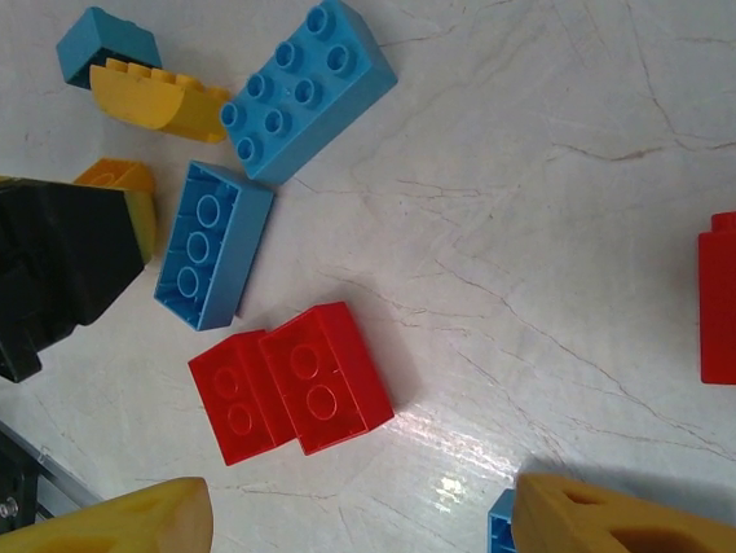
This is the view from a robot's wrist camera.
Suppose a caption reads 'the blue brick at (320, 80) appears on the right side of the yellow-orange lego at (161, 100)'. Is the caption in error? no
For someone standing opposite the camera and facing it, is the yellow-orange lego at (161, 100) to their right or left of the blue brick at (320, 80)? right
